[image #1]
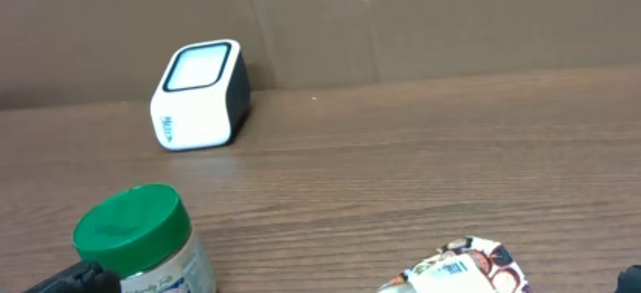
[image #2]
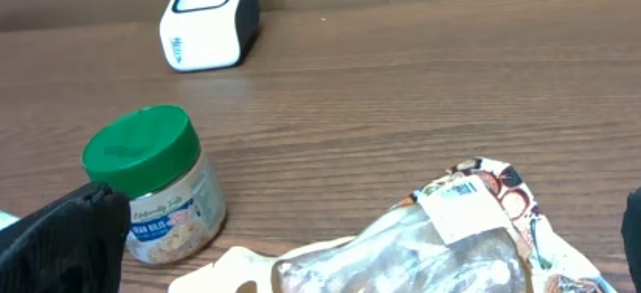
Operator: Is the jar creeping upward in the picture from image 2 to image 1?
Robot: no
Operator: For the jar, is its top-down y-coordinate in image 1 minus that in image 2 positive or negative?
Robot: positive
